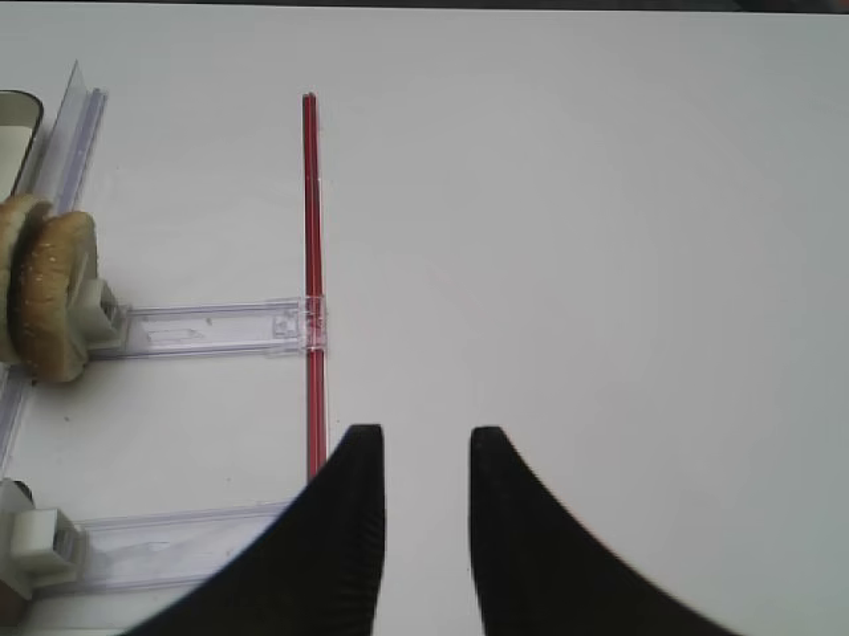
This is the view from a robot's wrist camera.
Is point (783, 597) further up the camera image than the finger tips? no
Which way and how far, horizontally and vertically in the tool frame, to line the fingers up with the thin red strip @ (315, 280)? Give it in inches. left 2.8in; down 2.8in
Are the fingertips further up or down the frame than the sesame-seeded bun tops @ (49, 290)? down
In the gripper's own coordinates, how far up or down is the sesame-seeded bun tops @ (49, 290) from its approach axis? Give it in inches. down 1.5in
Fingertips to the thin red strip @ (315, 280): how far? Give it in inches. 12.5in
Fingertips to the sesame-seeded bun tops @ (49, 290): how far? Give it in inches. 10.5in
